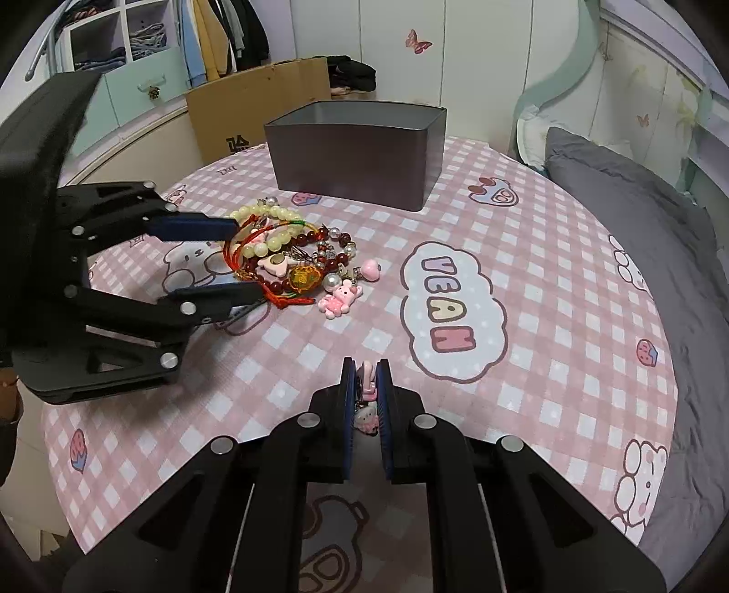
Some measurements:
> Would you say the small pink charm located at 367,402 sits under 2 inches away from the camera?
no
> Which one is closer up, the spot at 168,115 or the spot at 376,295?
the spot at 376,295
> How much more remote from the camera is the spot at 277,103 than the spot at 345,142, in inches? No need to be exact. Say it as you would aloud.
eighteen inches
> Is the spot at 385,538 nearer the camera than the spot at 468,391 is?
yes
> For this image, determine the depth of the spot at 577,409. Use inches. No need to be exact. Say it as you would aloud.
four inches
> How far is it from the spot at 168,115 over to the small pink charm located at 367,402, in inches? No need to be exact. Say it as you would aloud.
forty-five inches
